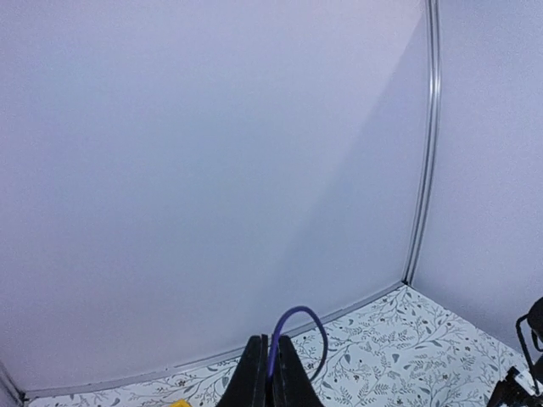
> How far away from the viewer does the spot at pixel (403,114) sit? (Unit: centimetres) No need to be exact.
Approximately 69cm.
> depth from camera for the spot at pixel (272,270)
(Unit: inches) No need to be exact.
Approximately 24in.
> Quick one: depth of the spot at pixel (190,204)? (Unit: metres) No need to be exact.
Approximately 0.49m.
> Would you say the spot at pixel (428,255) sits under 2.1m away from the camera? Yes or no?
Yes.
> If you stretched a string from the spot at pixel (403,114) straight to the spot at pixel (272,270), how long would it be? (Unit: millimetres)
Approximately 522mm.
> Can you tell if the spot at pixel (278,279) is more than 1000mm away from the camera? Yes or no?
No.
